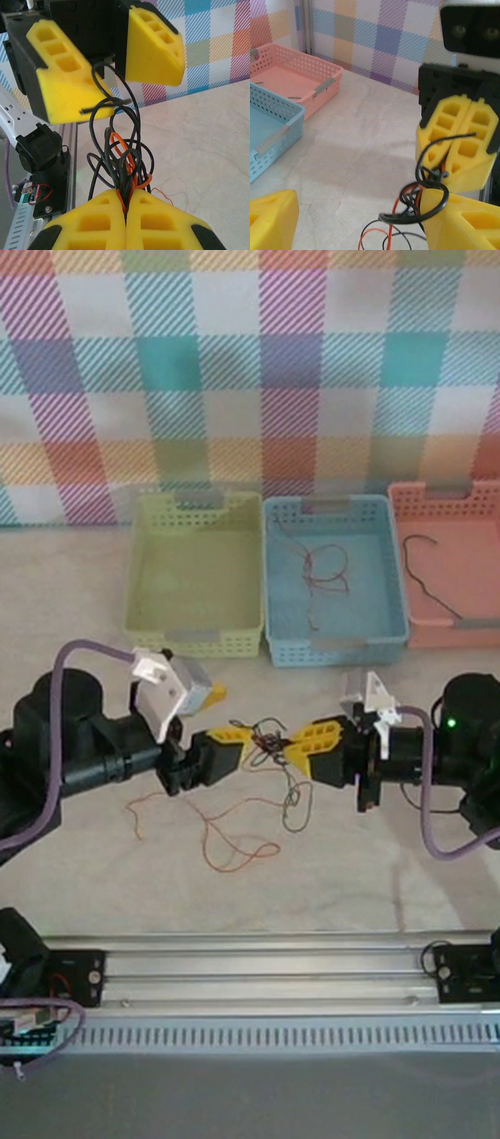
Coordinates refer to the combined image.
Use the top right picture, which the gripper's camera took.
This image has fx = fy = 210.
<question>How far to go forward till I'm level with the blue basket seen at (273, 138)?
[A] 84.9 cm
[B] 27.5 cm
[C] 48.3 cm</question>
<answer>B</answer>
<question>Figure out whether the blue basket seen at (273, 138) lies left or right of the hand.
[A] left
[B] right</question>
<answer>A</answer>
